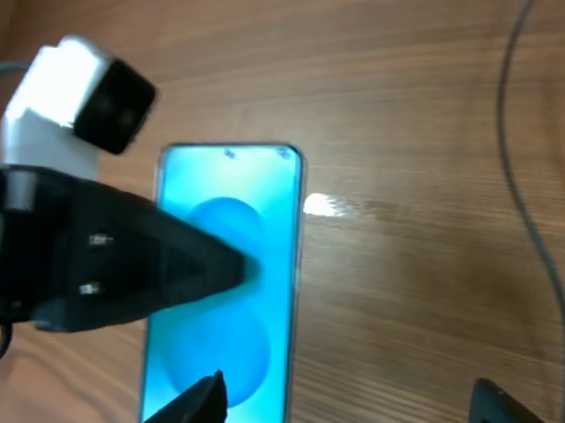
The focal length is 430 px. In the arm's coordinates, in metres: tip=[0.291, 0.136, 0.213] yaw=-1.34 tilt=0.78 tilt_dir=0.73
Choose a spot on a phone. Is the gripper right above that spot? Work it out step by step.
Phone: at (231, 184)
Where the gripper would land: (489, 363)
Error right in the picture ≈ -0.085 m
Error up in the picture ≈ 0.083 m
Picture right, in the arm's axes = (cos(yaw), sin(yaw)) = (cos(-1.34), sin(-1.34)) = (0.229, -0.973)
Picture up, in the arm's axes = (-sin(yaw), cos(yaw)) = (0.973, 0.229)
Move = error right * picture right + error up * picture up = -0.085 * (0.229, -0.973) + 0.083 * (0.973, 0.229) = (0.061, 0.102) m
Target = tip + move = (0.291, 0.136) + (0.061, 0.102) = (0.352, 0.238) m
Length of the move = sqrt(0.061^2 + 0.102^2) = 0.119 m
Lined up (within 0.02 m)? 0.119 >= 0.02, so no
